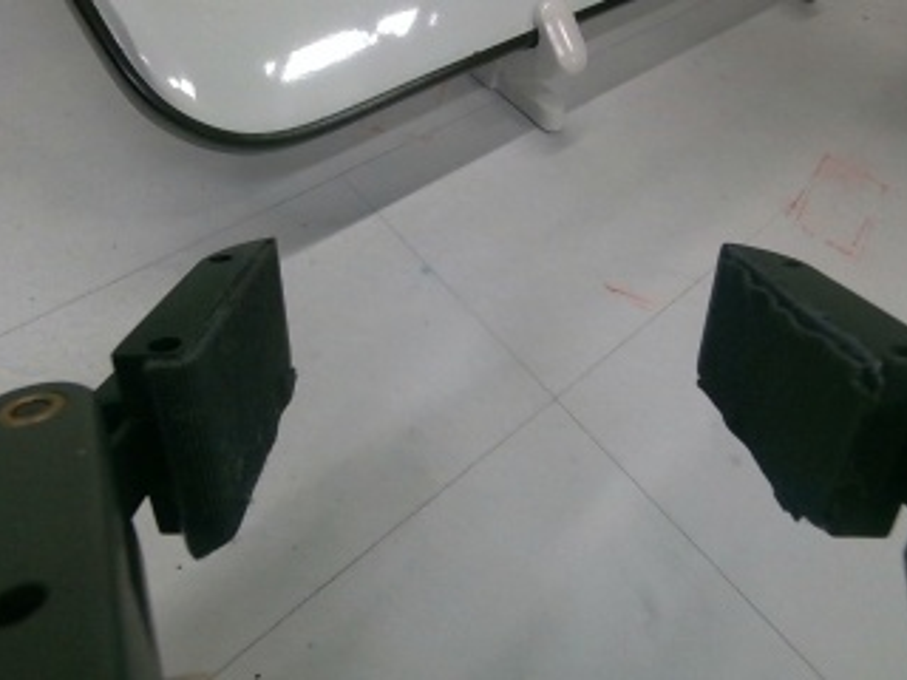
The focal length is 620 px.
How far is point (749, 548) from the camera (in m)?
0.142
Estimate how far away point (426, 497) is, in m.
0.137
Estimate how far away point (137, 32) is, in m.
0.128
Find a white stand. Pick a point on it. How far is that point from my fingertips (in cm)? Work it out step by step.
Where the fingertips would meet: at (486, 313), depth ≈ 10.8 cm
White stand: at (528, 75), depth ≈ 19.5 cm
Forward = object depth − fingertip depth = 19.5 − 10.8 = 8.7 cm
Right of the fingertips ≈ 1.7 cm
Down from the fingertips ≈ -8.0 cm
Straight-line distance = √(forward² + right² + down²) = √(8.7² + 1.7² + (-8.0)²) = 11.9 cm
